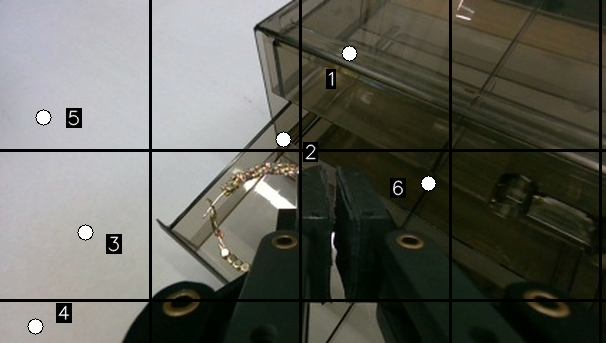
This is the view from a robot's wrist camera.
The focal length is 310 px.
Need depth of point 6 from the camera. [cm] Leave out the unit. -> 19.0
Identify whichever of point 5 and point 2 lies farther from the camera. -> point 5
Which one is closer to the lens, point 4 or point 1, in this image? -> point 1
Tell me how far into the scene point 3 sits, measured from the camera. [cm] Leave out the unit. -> 19.2
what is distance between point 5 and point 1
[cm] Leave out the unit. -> 27.3
